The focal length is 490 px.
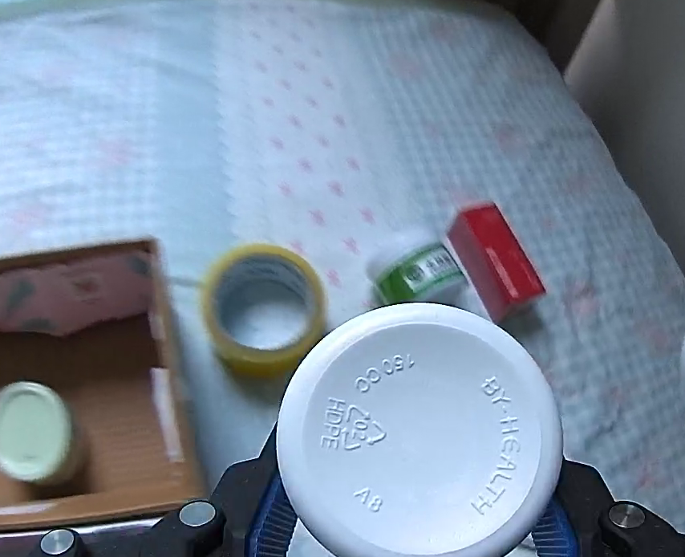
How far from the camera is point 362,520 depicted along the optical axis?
78 mm

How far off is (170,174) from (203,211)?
5.5 cm

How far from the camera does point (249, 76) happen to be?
1.720ft

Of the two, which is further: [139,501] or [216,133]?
[216,133]

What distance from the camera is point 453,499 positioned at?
0.079 meters

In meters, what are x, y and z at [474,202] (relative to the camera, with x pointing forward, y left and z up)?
(0.498, -0.136, 0.080)

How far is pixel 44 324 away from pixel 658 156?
86.6 centimetres

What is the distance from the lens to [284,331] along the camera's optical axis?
1.312ft

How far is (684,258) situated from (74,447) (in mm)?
841

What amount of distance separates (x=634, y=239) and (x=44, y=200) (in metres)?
0.654

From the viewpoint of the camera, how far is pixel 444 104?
1.842 ft

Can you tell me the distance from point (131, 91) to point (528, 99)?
1.645ft

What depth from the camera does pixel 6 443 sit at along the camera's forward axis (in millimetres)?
275

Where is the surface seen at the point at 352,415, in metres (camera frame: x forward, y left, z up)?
(0.087, -0.001, -0.025)

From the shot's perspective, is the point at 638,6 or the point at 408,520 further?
the point at 638,6

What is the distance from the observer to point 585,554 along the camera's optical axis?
0.206 ft

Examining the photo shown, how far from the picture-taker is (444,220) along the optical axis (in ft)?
1.574

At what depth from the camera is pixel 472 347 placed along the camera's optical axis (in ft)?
0.305

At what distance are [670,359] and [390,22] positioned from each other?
0.560m

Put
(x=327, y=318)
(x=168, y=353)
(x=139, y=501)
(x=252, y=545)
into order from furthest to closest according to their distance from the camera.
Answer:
(x=327, y=318) > (x=168, y=353) > (x=139, y=501) > (x=252, y=545)

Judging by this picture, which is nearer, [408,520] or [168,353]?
[408,520]

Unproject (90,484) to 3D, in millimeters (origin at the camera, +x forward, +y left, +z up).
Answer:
(308, 191, -146)

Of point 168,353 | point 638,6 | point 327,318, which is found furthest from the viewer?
point 638,6
